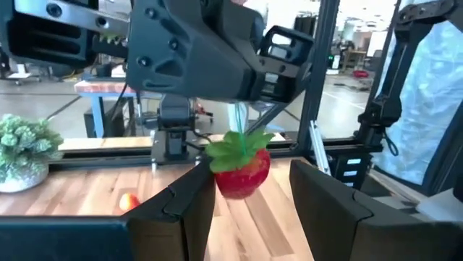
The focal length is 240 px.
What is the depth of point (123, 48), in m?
0.14
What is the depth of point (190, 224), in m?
0.06
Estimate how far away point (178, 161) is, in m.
0.60
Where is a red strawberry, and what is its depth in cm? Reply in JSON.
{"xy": [242, 176], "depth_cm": 9.9}
